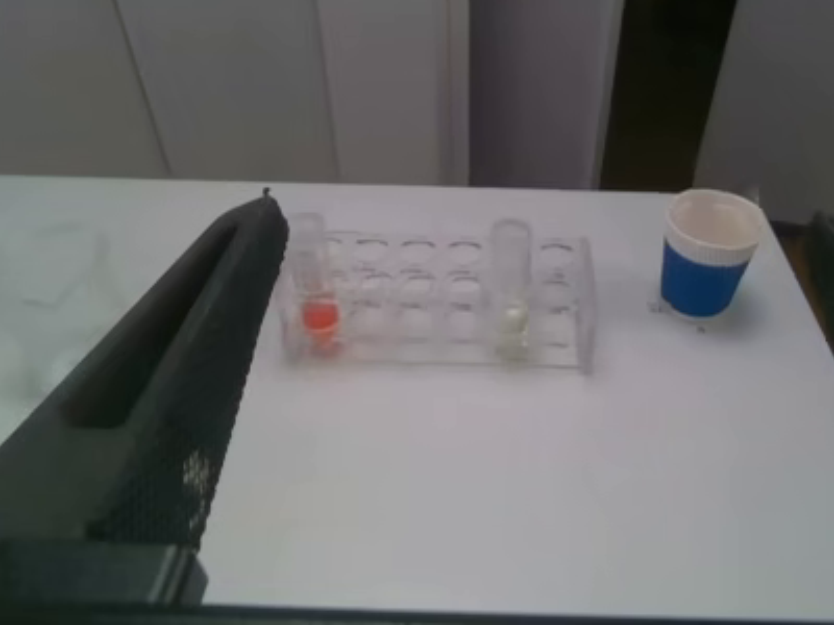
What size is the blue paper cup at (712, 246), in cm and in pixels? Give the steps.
Actual span ≈ 10.2 cm
Opposite edges: (705, 317), (718, 193)
Span in pixels = sqrt((718 - 705)^2 + (317 - 193)^2) = 125 px
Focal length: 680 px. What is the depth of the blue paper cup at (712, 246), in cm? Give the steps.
Depth = focal length * actual span / span in pixels = 680 * 10.2 / 125 = 55.5 cm
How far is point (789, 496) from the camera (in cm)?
44.5
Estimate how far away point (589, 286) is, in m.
0.51
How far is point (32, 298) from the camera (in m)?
0.44
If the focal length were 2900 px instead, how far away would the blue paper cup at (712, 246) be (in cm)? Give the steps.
Depth = focal length * actual span / span in pixels = 2900 * 10.2 / 125 = 236.6 cm
